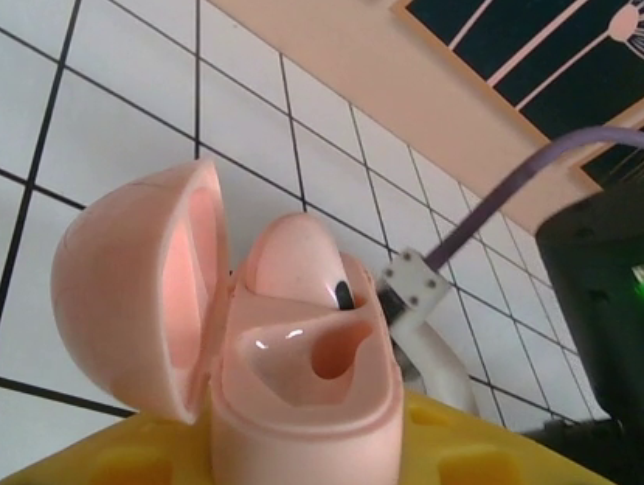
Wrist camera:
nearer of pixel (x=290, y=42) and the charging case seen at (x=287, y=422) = the charging case seen at (x=287, y=422)
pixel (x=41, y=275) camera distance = 26.5 cm
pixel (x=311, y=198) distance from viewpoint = 47.9 cm
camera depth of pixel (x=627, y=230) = 17.4 cm
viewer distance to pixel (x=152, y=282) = 6.1 cm
